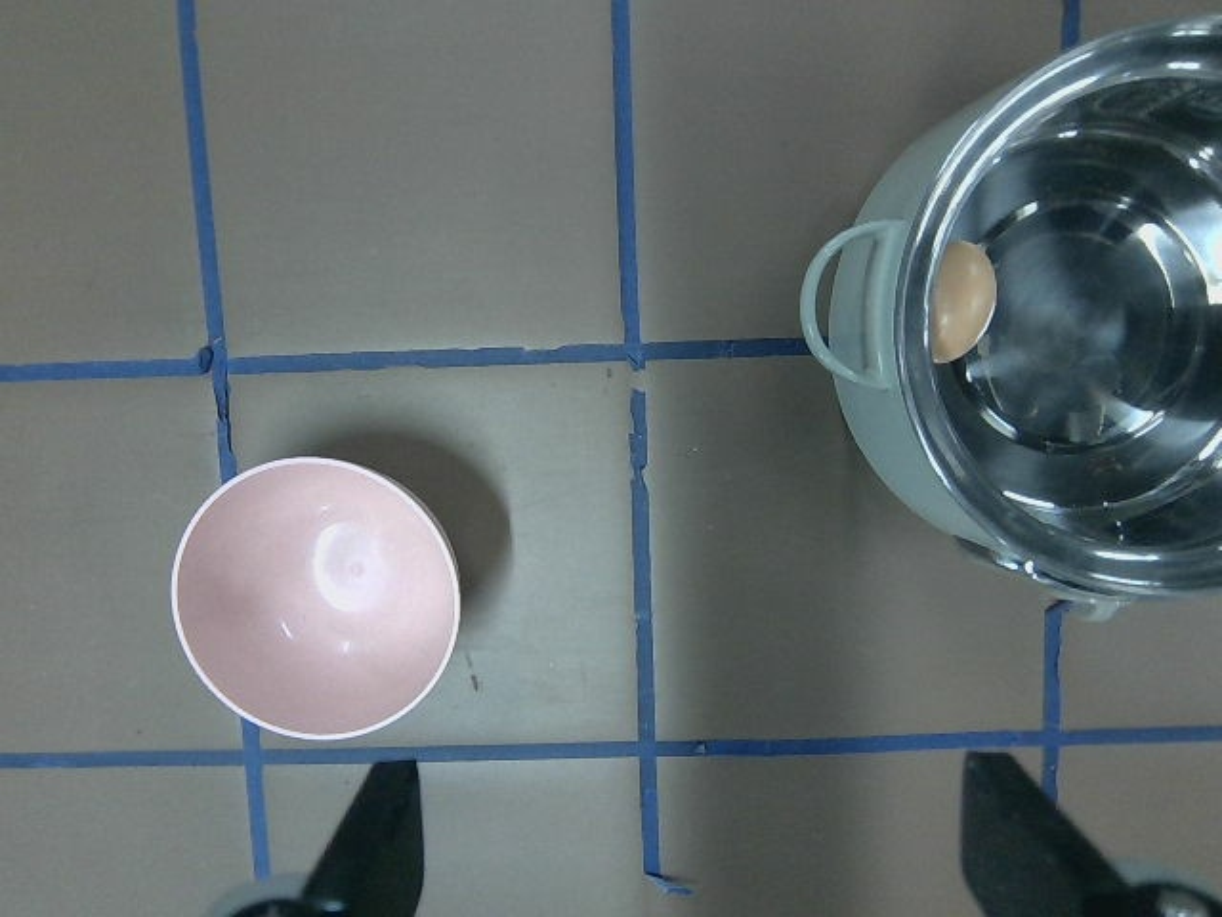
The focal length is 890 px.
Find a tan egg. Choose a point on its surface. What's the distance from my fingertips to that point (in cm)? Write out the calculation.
Where the fingertips would meet: pixel (684, 779), depth ≈ 16.0 cm
Tan egg: pixel (965, 287), depth ≈ 42.5 cm
Ahead = object depth − fingertip depth = 42.5 − 16.0 = 26.5 cm
Right of the fingertips ≈ 15.5 cm
Down from the fingertips ≈ -14.1 cm
Distance = √(ahead² + right² + down²) = √(26.5² + 15.5² + (-14.1)²) = 33.8 cm
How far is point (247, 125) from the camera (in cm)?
49.4
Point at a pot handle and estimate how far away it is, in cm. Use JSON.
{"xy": [888, 230], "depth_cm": 37.8}
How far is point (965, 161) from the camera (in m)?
0.36
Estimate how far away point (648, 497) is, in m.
0.52
